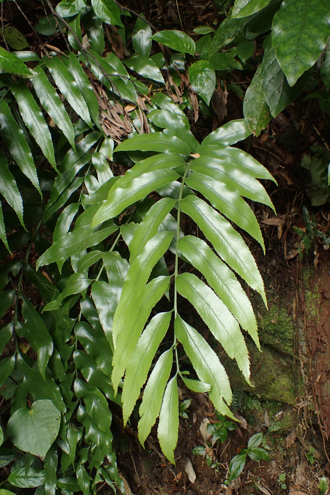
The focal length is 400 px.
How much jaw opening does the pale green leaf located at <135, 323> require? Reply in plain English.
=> The breadth of the pale green leaf located at <135, 323> is about 0.036 m.
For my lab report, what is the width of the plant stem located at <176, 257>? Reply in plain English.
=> The physical width of the plant stem located at <176, 257> comes out to 0.004 m.
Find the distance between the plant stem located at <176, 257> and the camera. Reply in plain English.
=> Measured from the camera, the plant stem located at <176, 257> is 0.521 m away.
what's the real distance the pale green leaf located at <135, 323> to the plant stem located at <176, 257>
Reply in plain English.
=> A straight line from the pale green leaf located at <135, 323> to the plant stem located at <176, 257> would be 0.106 m long.
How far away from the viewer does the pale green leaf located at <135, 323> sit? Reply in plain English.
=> The camera sees the pale green leaf located at <135, 323> at a depth of 0.469 m.
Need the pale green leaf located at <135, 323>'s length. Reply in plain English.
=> At its longest, the pale green leaf located at <135, 323> measures roughly 0.140 m.
